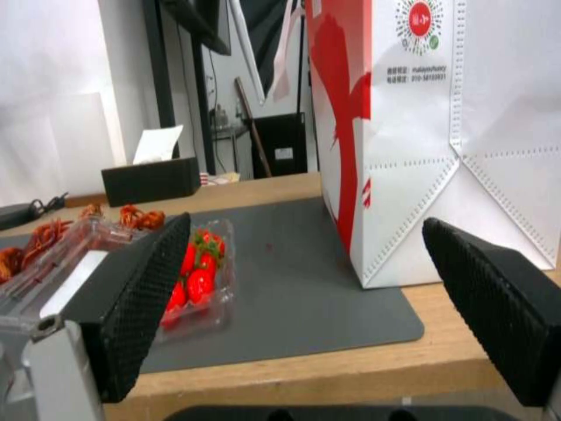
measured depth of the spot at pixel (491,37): 249 millimeters.
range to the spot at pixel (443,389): 216 millimeters.
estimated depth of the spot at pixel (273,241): 431 millimeters.
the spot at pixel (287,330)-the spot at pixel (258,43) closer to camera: The spot at pixel (287,330).
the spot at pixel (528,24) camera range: 245 millimeters.
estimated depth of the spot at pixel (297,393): 216 millimeters.
